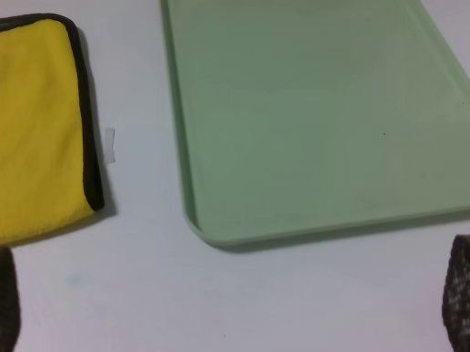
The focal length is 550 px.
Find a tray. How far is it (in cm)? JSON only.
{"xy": [330, 113], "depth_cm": 49.2}
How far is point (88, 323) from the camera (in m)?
0.38
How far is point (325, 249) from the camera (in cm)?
40.9
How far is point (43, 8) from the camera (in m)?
0.61
